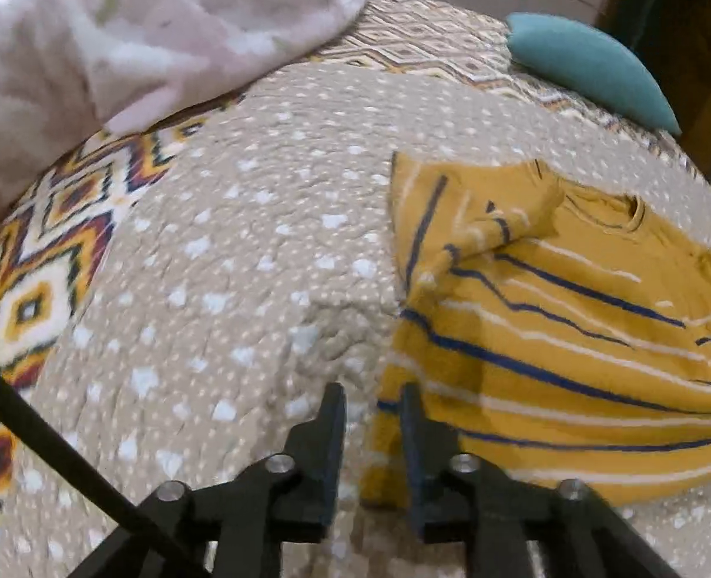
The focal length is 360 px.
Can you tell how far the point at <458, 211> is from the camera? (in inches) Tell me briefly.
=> The point at <458, 211> sits 9.0in from the camera.
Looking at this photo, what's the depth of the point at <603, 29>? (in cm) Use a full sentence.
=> The distance from the camera to the point at <603, 29> is 154.8cm.
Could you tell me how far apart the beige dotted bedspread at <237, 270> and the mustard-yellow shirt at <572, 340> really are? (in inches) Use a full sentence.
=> Going straight from the beige dotted bedspread at <237, 270> to the mustard-yellow shirt at <572, 340> covers 7.8in.
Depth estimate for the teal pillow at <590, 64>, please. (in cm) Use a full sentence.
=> The camera sees the teal pillow at <590, 64> at a depth of 49.4cm.
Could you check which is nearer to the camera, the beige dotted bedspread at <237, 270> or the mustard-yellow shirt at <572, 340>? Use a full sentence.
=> Of the beige dotted bedspread at <237, 270> and the mustard-yellow shirt at <572, 340>, nearest the camera position is the mustard-yellow shirt.
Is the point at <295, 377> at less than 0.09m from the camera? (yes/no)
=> no
